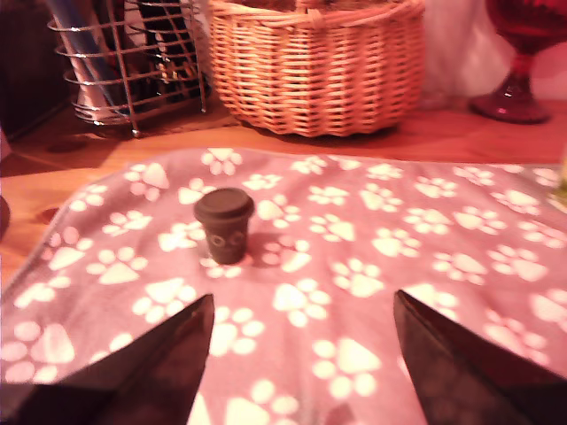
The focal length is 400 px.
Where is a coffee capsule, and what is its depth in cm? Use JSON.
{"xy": [224, 225], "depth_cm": 22.7}
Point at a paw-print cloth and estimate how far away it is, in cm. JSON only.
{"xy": [372, 266], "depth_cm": 25.2}
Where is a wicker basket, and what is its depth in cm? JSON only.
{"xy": [315, 61], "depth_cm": 34.7}
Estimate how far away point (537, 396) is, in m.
0.06
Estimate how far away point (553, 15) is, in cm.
39.2
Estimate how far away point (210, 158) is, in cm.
34.0
